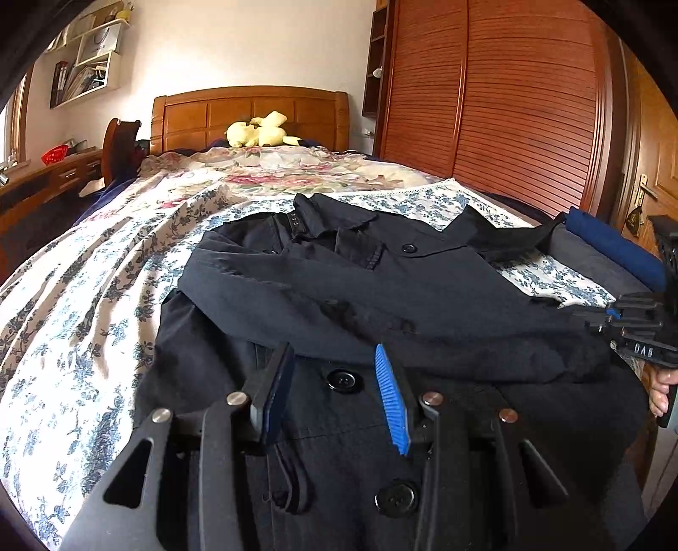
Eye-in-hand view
Give an estimate of the distance between the slatted wardrobe at (509,106) and the yellow plush toy at (259,134). Measure in centimeters. Answer in a sentence. The distance of the slatted wardrobe at (509,106) from the yellow plush toy at (259,134) is about 139.1 centimetres.
Which one is less deep in the scene, the slatted wardrobe at (509,106) or the black button-front coat at (382,288)? Answer in a sentence. Measured from the camera, the closer of the slatted wardrobe at (509,106) and the black button-front coat at (382,288) is the black button-front coat.
How far away from the viewer does the yellow plush toy at (259,134) sit in centimeters? Answer in a sentence. The range from the camera to the yellow plush toy at (259,134) is 139.6 centimetres.
Compute the depth of pixel (198,330) in camera coordinates. Measure in centimeters. Answer in a sentence. From the viewpoint of this photo, pixel (198,330) is 20.3 centimetres away.
Can you tell how far pixel (169,218) is from the camera in centimeters? Answer in a sentence. The image puts pixel (169,218) at a depth of 42.1 centimetres.
